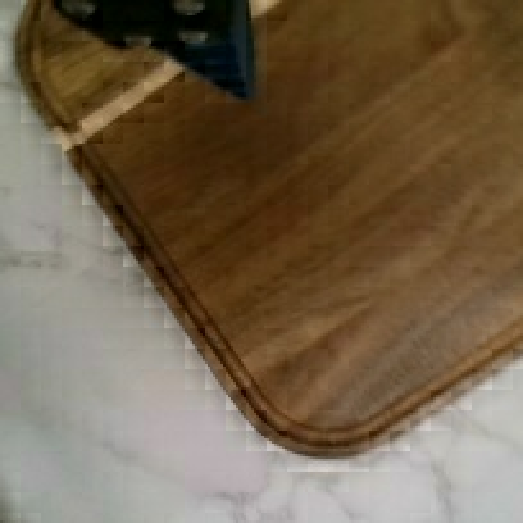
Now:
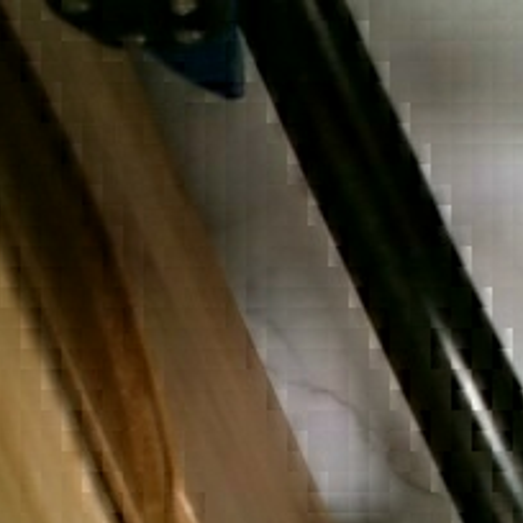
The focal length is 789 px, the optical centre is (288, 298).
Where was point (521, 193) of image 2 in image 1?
[71, 393]
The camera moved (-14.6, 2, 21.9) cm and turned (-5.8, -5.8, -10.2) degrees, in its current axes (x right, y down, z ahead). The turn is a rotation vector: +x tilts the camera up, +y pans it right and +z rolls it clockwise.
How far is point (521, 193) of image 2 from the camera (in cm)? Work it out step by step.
In image 1: (71, 393)
Lens distortion: small
With the camera's turn undone = (71, 393) rotated by (5.8, 5.8, 10.2) degrees = (149, 280)
Disparity in x = 149 - 521 = -372 px
Pixels from centre = 149 - 288 = -139 px
Depth = (focal length · move right - pixels from centre · move ahead) / disparity = (789 · (-14.6) - (-139) · 21.9) / (-372) = (-11519.4 - (-3044.1)) / (-372) = -8475.3 / (-372) = 22.8 cm
